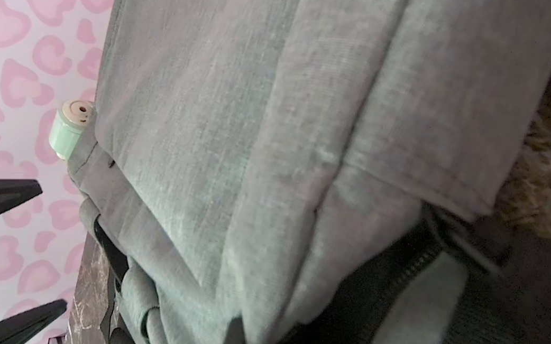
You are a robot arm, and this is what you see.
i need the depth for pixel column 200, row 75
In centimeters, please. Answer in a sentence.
The camera sees pixel column 200, row 75 at a depth of 15.7 cm.
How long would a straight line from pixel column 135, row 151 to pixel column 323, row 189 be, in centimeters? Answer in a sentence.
The straight-line distance between pixel column 135, row 151 and pixel column 323, row 189 is 15.4 cm.
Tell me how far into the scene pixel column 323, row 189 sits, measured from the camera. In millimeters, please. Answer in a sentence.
Pixel column 323, row 189 has a depth from the camera of 84 mm.
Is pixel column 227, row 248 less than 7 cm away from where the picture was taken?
no
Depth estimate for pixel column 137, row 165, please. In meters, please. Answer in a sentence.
Pixel column 137, row 165 lies at roughly 0.193 m from the camera.
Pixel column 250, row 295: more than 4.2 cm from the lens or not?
yes
